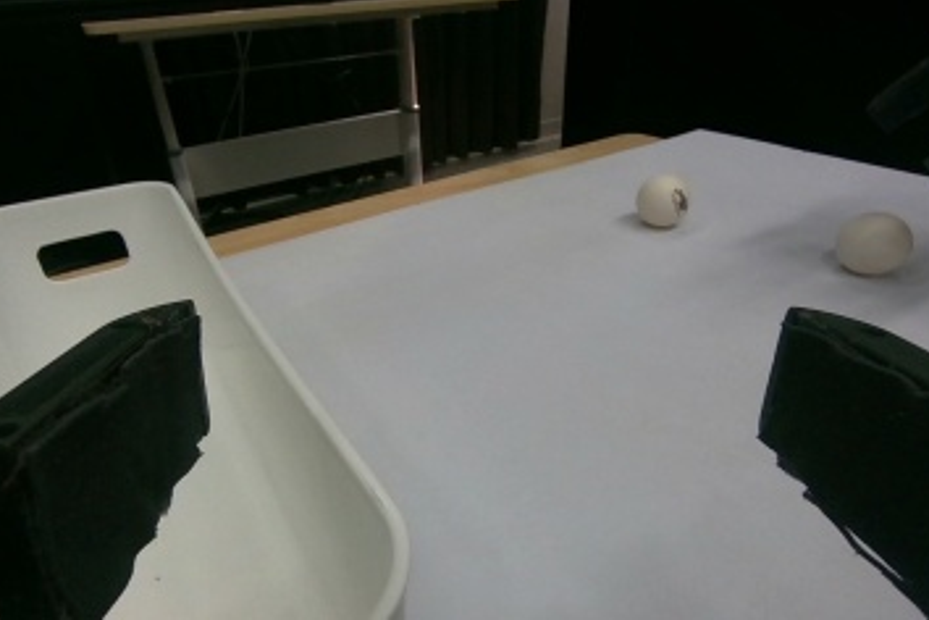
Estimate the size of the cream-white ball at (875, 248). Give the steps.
True size ≈ 3.8 cm
Edge pixels: (875, 214), (875, 274)
Apparent size = 274 − 214 = 60 px
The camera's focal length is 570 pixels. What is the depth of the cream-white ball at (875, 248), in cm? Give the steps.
Depth = focal length × true size ÷ apparent size = 570 × 3.8 ÷ 60 = 36.1 cm
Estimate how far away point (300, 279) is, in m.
0.400
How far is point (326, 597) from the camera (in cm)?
19.2
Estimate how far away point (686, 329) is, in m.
0.327
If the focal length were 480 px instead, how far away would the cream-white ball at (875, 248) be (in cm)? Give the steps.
Depth = focal length × true size ÷ apparent size = 480 × 3.8 ÷ 60 = 30.4 cm
